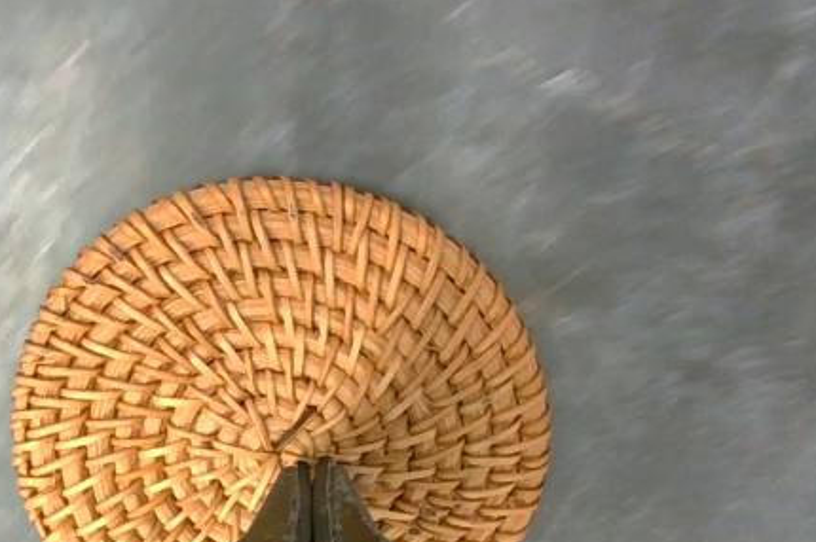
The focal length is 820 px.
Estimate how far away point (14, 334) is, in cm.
15.3
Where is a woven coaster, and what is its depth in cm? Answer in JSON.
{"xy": [276, 330], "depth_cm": 14.7}
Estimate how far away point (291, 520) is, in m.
0.114
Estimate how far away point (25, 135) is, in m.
0.144
